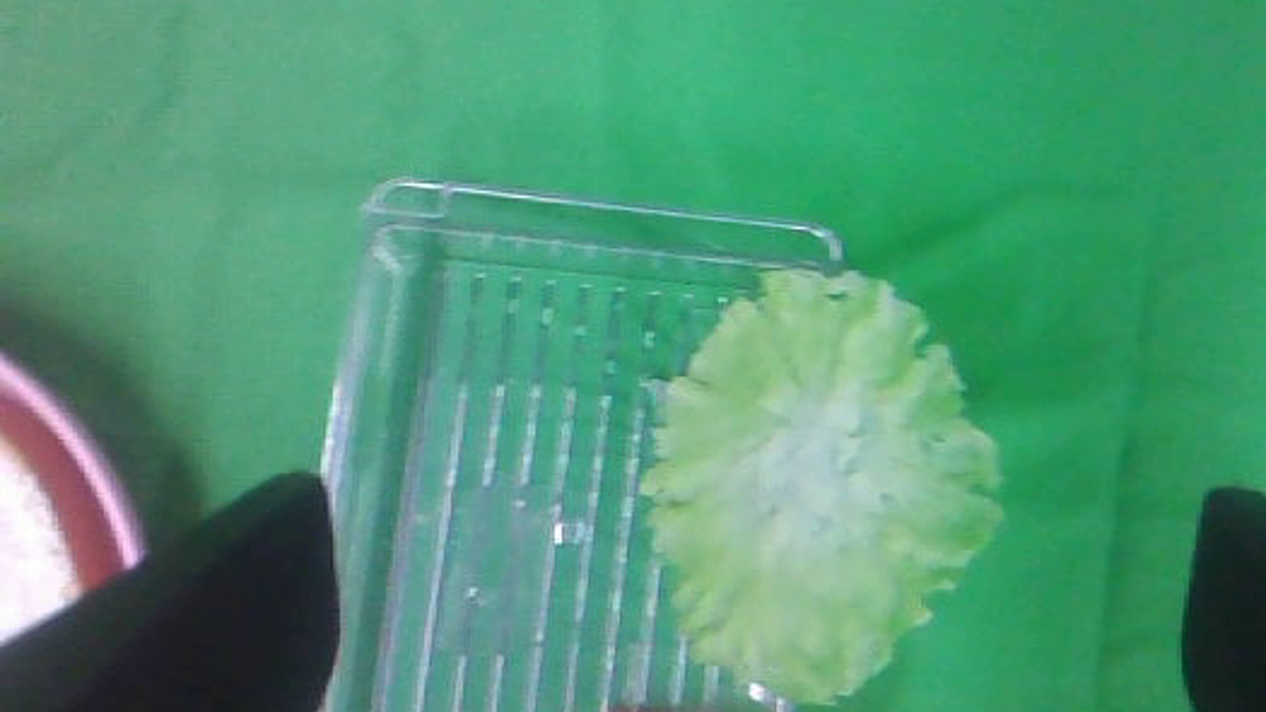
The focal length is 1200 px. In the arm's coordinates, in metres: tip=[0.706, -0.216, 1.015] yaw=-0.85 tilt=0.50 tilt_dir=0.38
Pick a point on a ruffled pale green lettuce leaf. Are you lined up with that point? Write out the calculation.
Ruffled pale green lettuce leaf: at (823, 469)
Going straight down, the gripper lands at: (598, 446)
Error right in the picture ≈ 0.058 m
Error up in the picture ≈ -0.004 m
Picture right, in the arm's axes = (cos(yaw), sin(yaw)) = (cos(-0.85), sin(-0.85)) = (0.660, -0.751)
Picture up, in the arm's axes = (-sin(yaw), cos(yaw)) = (0.751, 0.660)
Move = error right × picture right + error up × picture up = 0.058 × (0.660, -0.751) + (-0.004) × (0.751, 0.660) = (0.035, -0.046) m
Goal = tip + move = (0.706, -0.216) + (0.035, -0.046) = (0.741, -0.262) m
Length of the move = √(0.035² + (-0.046)²) = 0.058 m
Lined up (within 0.02 m)? 0.058 ≥ 0.02, so no
